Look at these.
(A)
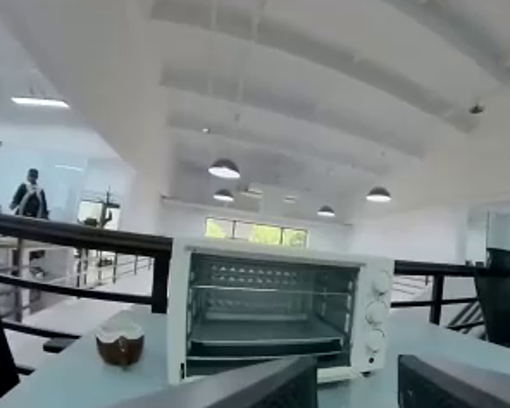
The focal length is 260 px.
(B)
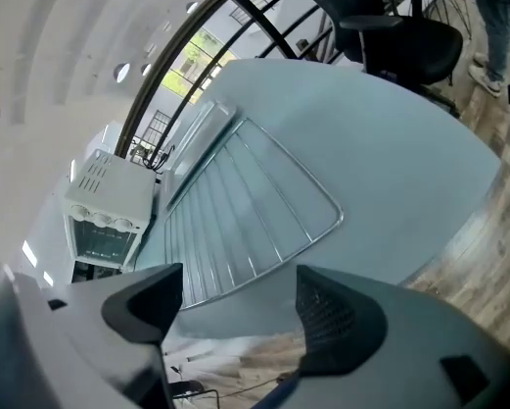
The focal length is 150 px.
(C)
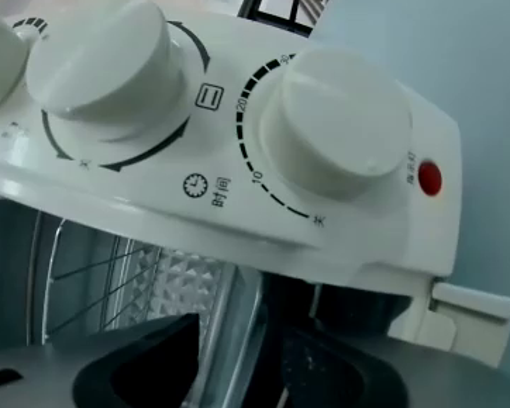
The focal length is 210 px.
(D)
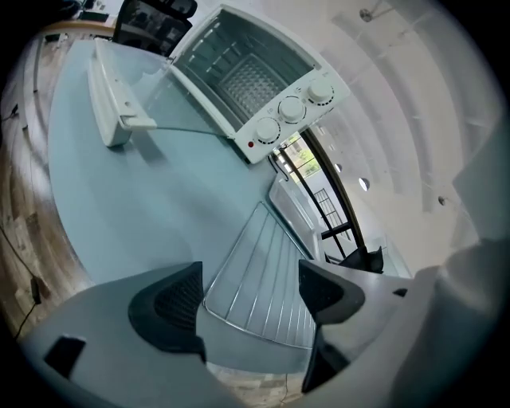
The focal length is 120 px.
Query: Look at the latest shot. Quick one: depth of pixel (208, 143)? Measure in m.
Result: Maybe 0.21 m.
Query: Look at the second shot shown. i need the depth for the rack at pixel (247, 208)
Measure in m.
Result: It's about 0.17 m away.
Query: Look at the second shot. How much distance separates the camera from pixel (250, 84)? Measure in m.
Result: About 0.25 m.
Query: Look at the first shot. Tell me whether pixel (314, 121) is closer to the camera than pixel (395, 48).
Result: no
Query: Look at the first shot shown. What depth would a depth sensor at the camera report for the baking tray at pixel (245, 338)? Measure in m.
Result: It's roughly 0.51 m from the lens.
